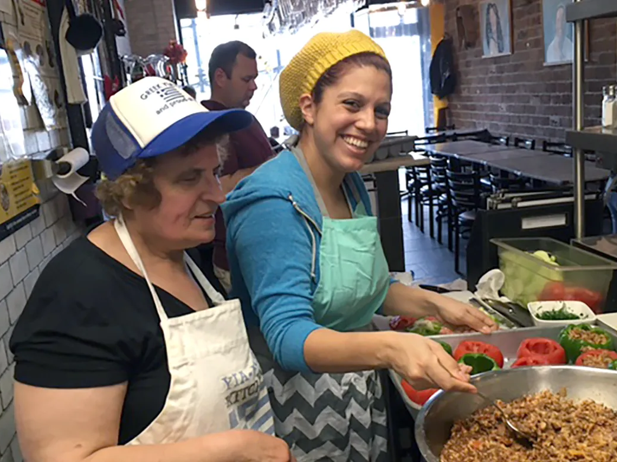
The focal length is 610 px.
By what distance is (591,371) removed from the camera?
138 centimetres

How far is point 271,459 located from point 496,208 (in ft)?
5.07

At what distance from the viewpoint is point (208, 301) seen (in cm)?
138

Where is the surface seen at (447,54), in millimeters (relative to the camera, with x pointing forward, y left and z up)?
(8690, -1964, 2497)

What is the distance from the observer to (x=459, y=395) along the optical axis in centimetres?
130

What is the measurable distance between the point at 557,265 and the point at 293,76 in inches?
43.5

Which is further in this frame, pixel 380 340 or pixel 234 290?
pixel 234 290

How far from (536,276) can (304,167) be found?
3.15ft

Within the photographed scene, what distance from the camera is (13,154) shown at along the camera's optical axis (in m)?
2.23

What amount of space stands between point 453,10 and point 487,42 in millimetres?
1149

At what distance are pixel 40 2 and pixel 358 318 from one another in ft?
7.39

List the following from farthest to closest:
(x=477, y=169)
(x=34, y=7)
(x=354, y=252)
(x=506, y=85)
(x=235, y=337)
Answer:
(x=506, y=85) > (x=477, y=169) > (x=34, y=7) > (x=354, y=252) > (x=235, y=337)

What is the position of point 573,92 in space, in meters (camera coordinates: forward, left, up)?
(2.27, -0.97, 0.51)

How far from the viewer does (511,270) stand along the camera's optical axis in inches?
86.8

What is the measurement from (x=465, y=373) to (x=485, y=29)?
7293 millimetres

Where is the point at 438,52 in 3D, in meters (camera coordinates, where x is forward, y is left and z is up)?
(8.76, -1.84, 2.54)

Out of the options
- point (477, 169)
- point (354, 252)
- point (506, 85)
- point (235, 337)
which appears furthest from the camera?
point (506, 85)

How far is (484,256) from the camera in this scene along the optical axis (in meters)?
2.38

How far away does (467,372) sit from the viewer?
4.01 ft

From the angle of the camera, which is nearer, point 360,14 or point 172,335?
point 172,335

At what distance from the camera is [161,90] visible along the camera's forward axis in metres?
1.22

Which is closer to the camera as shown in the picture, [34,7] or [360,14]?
[34,7]

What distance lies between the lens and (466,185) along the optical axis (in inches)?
213
